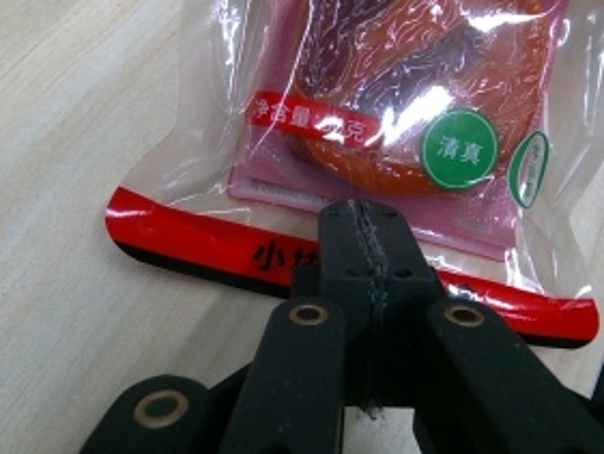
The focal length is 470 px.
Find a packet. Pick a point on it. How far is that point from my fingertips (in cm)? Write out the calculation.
Where the fingertips would meet: pixel (358, 237), depth ≈ 11.2 cm
Packet: pixel (405, 80), depth ≈ 10.3 cm
Forward = object depth - fingertip depth = 10.3 - 11.2 = -0.9 cm
Right of the fingertips ≈ 1.0 cm
Down from the fingertips ≈ -3.5 cm
Distance = √(forward² + right² + down²) = √((-0.9)² + 1.0² + (-3.5)²) = 3.7 cm
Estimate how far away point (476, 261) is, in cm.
10.2
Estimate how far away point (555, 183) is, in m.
0.13
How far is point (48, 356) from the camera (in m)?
0.10
